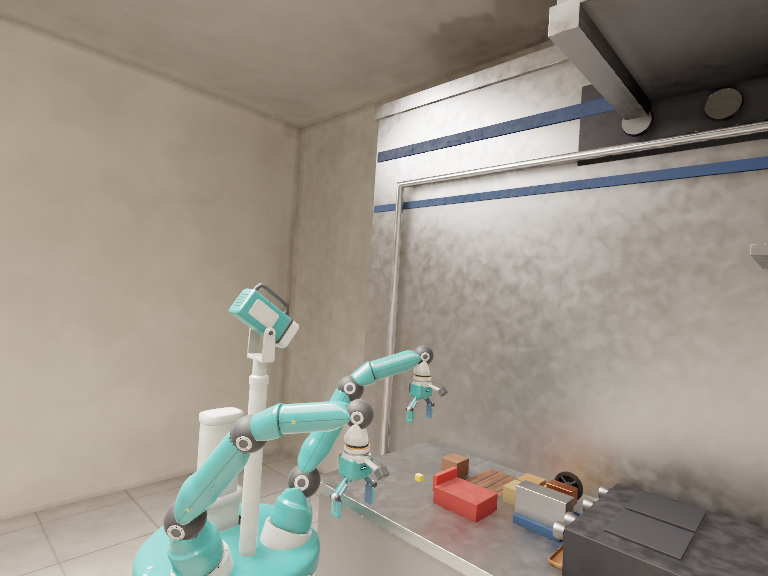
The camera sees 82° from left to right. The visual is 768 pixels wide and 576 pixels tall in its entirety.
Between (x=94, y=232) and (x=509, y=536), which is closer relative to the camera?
(x=509, y=536)

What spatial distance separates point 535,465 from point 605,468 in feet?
0.942

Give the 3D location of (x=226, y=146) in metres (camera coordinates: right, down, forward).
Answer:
(-1.390, -1.248, 3.927)

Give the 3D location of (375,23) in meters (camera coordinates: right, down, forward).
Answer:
(-0.051, -1.581, 2.661)

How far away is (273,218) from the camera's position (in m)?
4.296

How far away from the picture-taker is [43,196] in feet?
9.873

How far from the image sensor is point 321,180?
165.85 inches

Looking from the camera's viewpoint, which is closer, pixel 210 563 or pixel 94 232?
pixel 210 563

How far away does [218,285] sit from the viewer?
392.3 centimetres

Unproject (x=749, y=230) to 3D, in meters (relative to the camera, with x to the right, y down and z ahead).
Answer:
(1.193, -0.188, 1.453)

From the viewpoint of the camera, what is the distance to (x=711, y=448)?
149.2cm

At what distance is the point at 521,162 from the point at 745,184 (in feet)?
2.600

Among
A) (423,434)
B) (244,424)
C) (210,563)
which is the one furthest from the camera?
(423,434)

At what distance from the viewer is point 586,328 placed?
5.873ft

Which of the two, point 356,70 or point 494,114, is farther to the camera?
point 356,70

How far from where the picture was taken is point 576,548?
1.202 m

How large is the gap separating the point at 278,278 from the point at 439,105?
255.3cm

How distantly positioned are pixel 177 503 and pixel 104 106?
3187mm

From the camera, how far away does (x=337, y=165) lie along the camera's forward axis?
406.0 centimetres

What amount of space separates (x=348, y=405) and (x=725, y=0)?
136.4cm

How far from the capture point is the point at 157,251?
354.7 centimetres

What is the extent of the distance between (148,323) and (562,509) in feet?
10.639

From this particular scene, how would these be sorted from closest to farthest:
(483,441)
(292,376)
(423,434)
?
1. (483,441)
2. (423,434)
3. (292,376)
